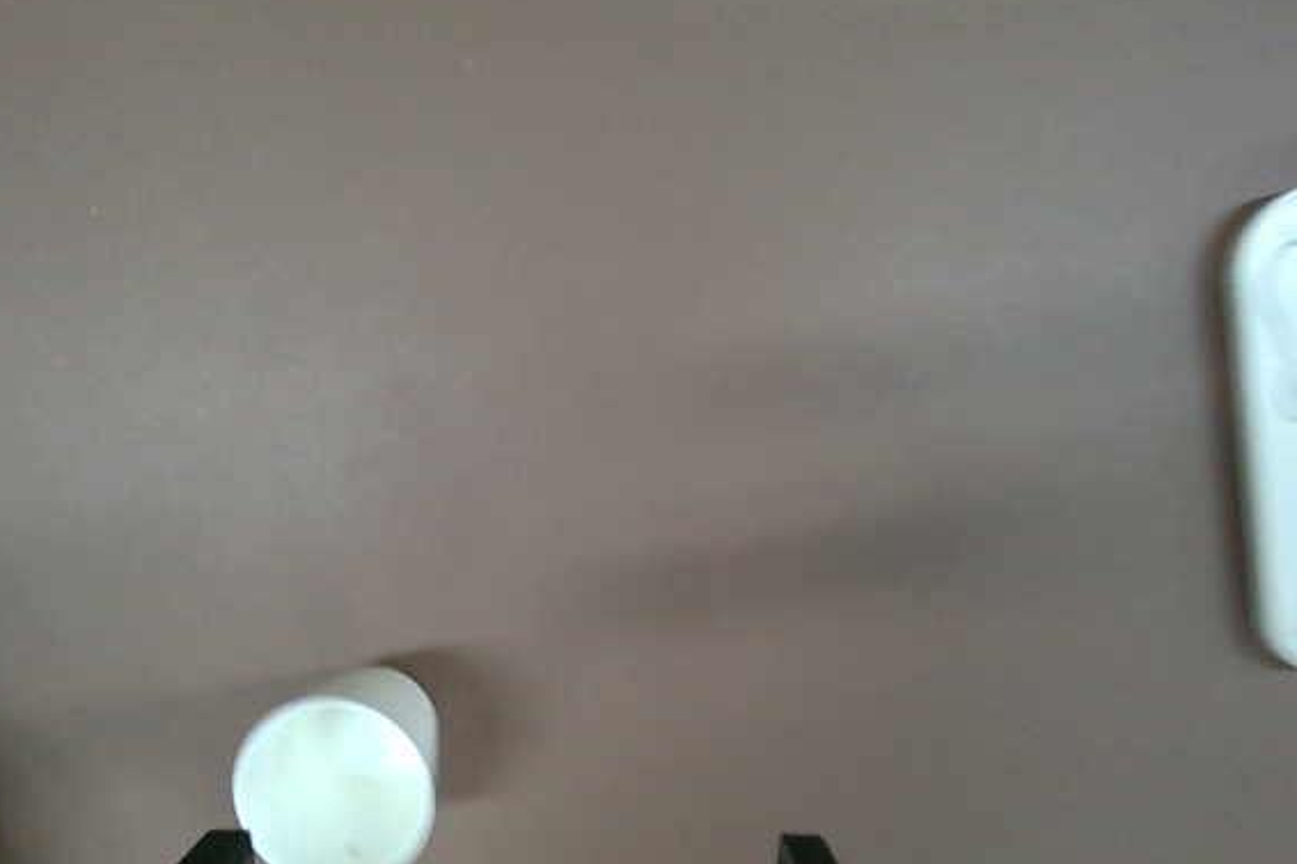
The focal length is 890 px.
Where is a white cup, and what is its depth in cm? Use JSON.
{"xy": [337, 791], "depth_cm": 35.0}
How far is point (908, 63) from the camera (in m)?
0.381
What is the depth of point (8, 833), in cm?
43.0
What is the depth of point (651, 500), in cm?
40.9
